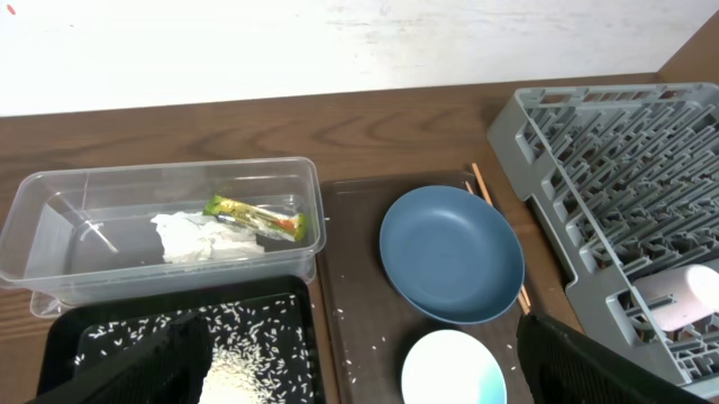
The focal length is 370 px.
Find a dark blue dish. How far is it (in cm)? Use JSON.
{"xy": [451, 250], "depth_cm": 53.7}
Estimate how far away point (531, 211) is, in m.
0.606
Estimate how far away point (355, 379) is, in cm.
42.7
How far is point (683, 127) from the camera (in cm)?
69.9
